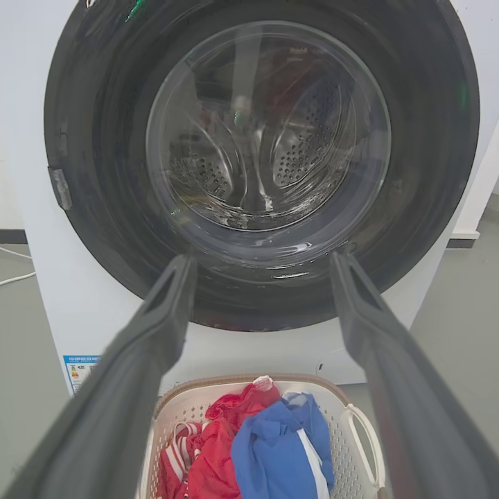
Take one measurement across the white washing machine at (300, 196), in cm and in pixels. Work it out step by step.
Physical size ≈ 54.6 cm
Endpoints: (18, 196), (461, 196)
Size in the image = 461 - 18 = 443 px
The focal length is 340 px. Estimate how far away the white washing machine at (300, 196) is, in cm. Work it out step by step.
Distance = focal length × physical size / size in the image = 340 × 54.6 / 443 = 41.9 cm
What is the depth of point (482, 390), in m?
0.761
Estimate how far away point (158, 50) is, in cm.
34.7
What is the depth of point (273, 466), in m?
0.451
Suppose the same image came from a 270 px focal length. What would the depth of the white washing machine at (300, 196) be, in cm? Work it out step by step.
Distance = focal length × physical size / size in the image = 270 × 54.6 / 443 = 33.3 cm
